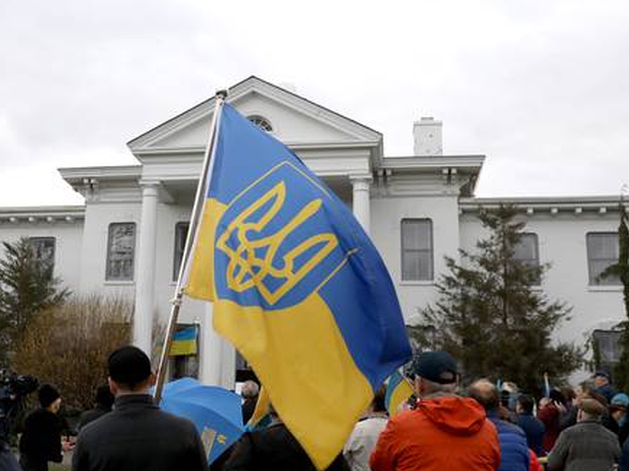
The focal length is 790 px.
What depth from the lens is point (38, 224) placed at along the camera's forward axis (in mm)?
32461

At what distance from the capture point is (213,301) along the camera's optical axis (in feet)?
14.5

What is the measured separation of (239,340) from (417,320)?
2463 centimetres

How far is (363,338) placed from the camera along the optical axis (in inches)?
180

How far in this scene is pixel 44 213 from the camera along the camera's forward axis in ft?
105

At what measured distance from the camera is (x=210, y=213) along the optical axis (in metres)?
4.69

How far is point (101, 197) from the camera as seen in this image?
3116 centimetres

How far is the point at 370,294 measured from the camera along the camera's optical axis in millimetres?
4674

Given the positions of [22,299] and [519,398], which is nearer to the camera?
[519,398]

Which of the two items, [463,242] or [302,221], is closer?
[302,221]

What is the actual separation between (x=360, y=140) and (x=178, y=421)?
24.0 metres

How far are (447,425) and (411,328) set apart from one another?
2330cm

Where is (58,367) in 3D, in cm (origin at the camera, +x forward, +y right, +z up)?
(2520, -830, -430)

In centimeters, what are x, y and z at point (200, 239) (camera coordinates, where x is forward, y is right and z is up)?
(464, -67, -2)

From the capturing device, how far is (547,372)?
25108mm

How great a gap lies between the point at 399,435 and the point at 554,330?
24.6 meters

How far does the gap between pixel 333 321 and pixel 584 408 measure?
5.03 m

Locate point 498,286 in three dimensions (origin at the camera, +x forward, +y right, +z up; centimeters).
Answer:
(2604, 585, -164)

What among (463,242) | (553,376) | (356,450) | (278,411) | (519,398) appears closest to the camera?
(278,411)

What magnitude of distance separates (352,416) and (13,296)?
27804 millimetres

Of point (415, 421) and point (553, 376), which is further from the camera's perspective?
point (553, 376)

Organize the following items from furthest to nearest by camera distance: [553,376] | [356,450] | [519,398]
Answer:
[553,376]
[519,398]
[356,450]

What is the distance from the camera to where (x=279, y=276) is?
4.49 m
